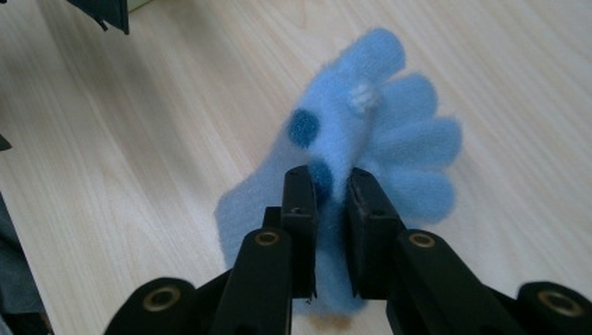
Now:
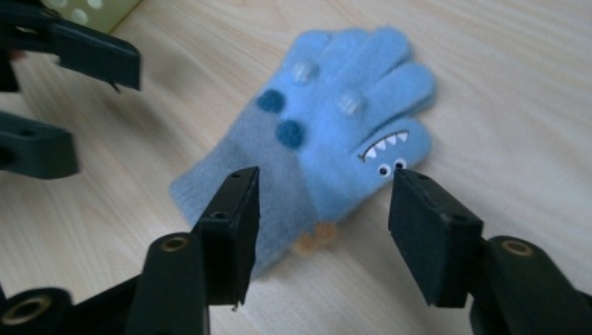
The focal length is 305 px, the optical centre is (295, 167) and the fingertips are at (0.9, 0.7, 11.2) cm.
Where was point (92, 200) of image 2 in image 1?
[111, 161]
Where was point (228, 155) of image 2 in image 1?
[256, 185]
